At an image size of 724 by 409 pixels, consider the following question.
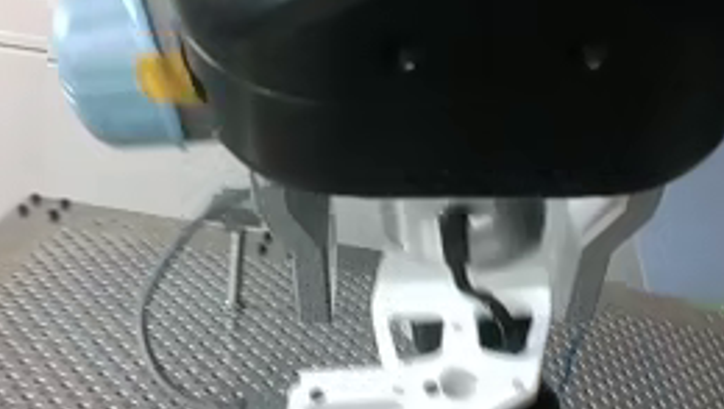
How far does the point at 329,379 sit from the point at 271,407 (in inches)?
12.30

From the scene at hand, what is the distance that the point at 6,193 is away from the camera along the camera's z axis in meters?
1.409

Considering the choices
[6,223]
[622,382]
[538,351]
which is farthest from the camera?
[6,223]

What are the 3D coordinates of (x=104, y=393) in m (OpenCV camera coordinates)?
(-0.187, 0.138, 0.612)

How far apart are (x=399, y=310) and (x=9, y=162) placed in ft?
3.946

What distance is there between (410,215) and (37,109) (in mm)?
1139

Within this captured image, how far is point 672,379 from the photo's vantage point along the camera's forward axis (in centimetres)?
72.8

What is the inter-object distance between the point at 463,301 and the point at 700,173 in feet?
2.949

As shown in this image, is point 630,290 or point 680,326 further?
point 630,290

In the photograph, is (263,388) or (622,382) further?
(622,382)

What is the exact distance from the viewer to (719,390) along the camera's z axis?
2.369ft

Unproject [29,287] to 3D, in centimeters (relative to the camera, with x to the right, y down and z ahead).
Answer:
(-28.7, 7.2, 73.4)

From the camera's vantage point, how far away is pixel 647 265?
3.219 feet

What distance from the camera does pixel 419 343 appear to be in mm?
339

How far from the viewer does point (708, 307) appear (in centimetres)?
86.7

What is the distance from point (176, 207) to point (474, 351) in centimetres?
113.4

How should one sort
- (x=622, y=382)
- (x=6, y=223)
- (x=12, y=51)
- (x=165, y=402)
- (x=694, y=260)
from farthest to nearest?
(x=12, y=51) → (x=694, y=260) → (x=6, y=223) → (x=622, y=382) → (x=165, y=402)

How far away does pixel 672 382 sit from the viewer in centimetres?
72.5

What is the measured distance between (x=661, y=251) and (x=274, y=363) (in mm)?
544

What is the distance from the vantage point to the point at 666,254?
995mm

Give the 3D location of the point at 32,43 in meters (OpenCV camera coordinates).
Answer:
(-0.496, -0.241, 1.309)

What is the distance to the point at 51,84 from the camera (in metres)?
1.331

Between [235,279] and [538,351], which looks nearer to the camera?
[538,351]
